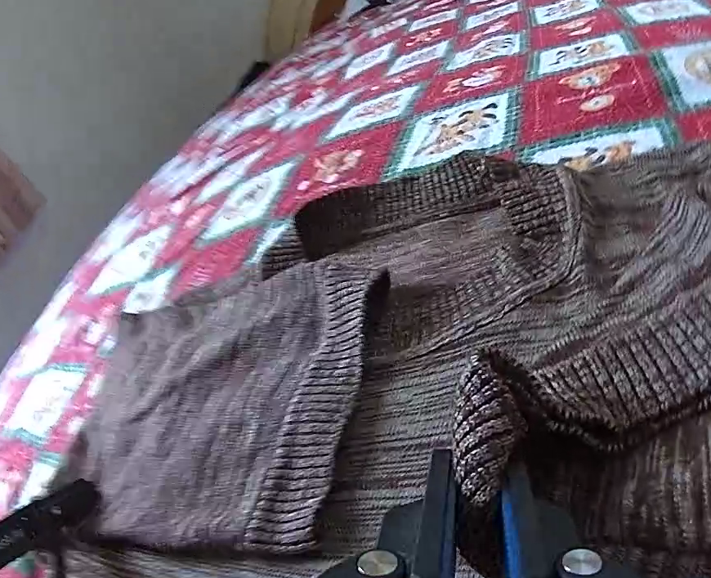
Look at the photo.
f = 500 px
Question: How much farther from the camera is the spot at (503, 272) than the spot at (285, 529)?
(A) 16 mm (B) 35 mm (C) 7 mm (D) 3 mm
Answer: (B) 35 mm

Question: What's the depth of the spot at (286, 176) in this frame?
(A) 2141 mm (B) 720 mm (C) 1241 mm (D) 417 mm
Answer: (D) 417 mm

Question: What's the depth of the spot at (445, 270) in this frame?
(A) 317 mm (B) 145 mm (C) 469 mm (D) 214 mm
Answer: (D) 214 mm

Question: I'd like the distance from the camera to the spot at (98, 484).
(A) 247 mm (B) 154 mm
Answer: (A) 247 mm

